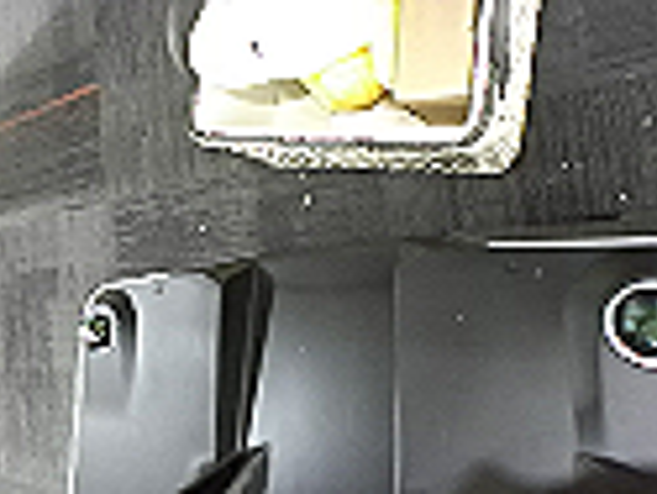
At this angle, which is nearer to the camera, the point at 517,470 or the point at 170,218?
the point at 517,470

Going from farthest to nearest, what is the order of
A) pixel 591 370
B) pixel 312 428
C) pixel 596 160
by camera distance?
1. pixel 596 160
2. pixel 312 428
3. pixel 591 370

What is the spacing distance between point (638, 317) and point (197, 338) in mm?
383

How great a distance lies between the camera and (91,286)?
1.001 m

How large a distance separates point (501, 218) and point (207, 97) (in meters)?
0.418

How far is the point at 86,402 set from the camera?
0.546 m

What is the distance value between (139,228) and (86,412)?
0.456 metres

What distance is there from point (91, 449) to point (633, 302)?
1.846 ft

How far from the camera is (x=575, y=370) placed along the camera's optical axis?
292mm

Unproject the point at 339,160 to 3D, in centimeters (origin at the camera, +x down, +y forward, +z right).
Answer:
(-12.0, 63.6, 1.5)

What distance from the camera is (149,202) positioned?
0.909 meters

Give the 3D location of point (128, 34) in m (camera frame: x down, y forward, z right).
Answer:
(-0.432, 0.942, -0.405)

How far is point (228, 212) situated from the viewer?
812 millimetres

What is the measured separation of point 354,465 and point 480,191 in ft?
1.225

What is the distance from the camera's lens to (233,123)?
666mm

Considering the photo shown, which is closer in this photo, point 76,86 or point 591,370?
point 591,370

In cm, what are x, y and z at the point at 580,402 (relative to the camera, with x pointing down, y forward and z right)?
(10.0, 29.0, 16.3)

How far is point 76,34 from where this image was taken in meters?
1.027

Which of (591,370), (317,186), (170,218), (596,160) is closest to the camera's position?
(591,370)

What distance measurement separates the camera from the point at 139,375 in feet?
1.668

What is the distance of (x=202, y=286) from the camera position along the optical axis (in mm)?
481

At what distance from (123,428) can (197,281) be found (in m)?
0.189

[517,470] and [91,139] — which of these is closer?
[517,470]
